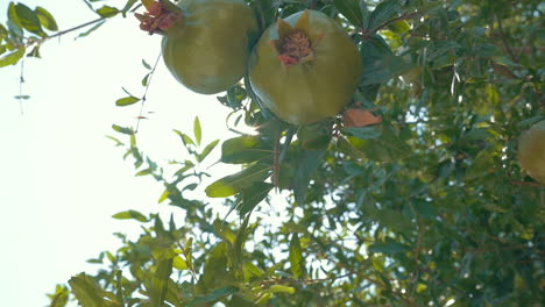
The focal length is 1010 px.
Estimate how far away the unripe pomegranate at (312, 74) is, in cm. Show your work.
Edges: (305, 10), (305, 124)
True size ≈ 7.9 cm
Size in the image = 124 − 10 = 114 px
Distance from the camera = focal length × true size / size in the image = 1010 × 7.9 / 114 = 70.0 cm
